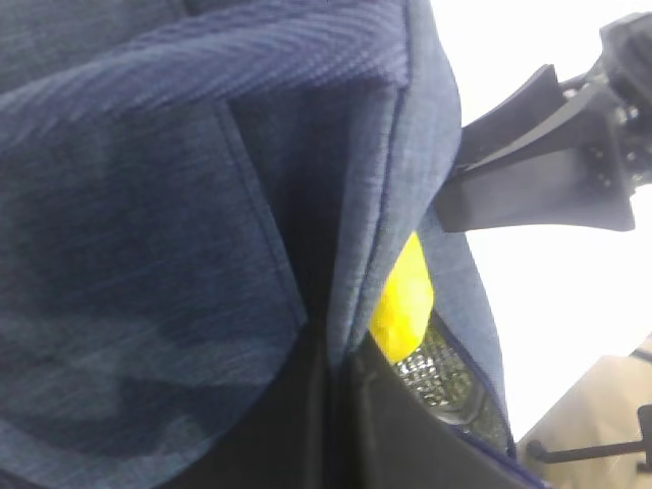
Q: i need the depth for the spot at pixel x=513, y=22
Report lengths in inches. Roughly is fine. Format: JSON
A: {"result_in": 17}
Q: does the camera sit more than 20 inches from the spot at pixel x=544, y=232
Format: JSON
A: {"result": false}
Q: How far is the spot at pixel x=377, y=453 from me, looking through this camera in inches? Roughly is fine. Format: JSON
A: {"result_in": 3}
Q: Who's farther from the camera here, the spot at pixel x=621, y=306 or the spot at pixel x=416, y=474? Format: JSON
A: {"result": "spot at pixel x=621, y=306"}
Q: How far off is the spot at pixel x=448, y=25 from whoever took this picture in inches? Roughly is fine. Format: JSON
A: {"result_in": 15}
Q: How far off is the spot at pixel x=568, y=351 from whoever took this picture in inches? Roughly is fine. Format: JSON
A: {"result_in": 17}
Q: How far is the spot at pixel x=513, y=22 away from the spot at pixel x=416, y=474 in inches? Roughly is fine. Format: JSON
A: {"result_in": 18}
